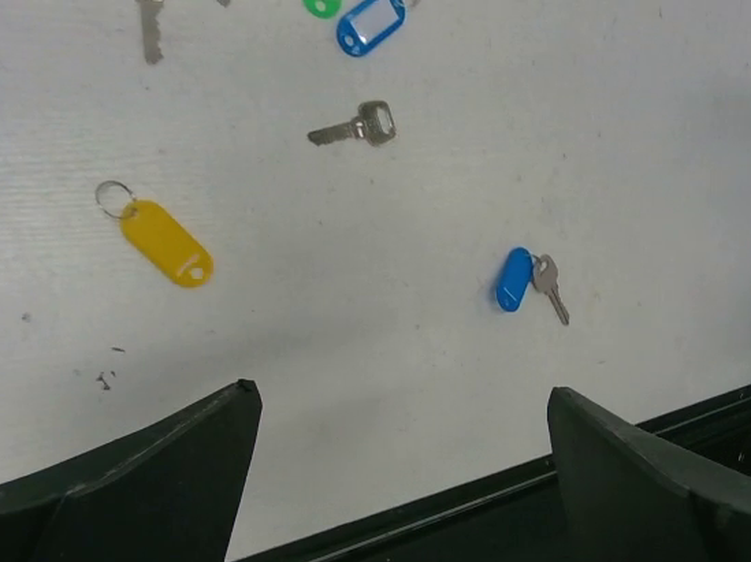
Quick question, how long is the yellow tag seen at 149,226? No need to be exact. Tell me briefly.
around 0.05 meters
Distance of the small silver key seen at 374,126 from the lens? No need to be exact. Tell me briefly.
It's 0.31 meters away.
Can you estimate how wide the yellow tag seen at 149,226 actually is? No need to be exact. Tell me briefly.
It measures about 0.02 meters.
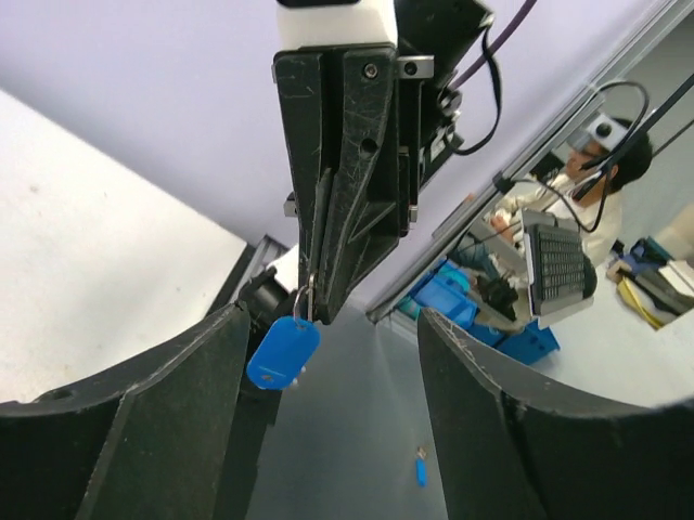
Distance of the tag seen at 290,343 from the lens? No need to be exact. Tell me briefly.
It's 0.19 meters away.
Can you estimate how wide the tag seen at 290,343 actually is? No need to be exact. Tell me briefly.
It measures about 0.02 meters.
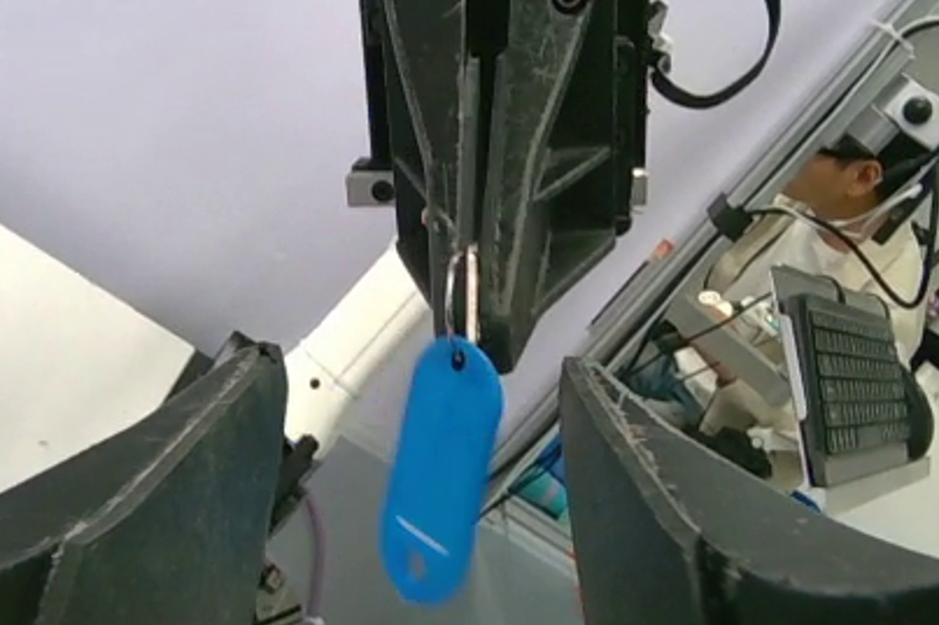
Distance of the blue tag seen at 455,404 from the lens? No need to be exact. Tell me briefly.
It's 0.16 meters away.
